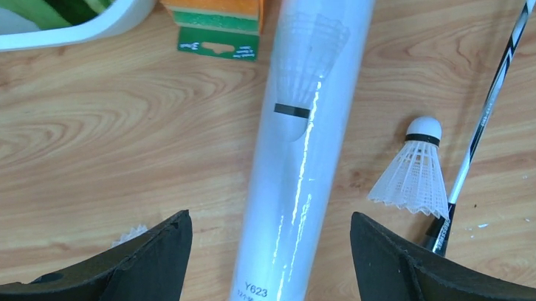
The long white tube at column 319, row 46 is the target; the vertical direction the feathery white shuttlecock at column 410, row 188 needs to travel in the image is up.
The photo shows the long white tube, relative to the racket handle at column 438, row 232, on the left.
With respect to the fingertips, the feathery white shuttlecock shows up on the right side of the frame.
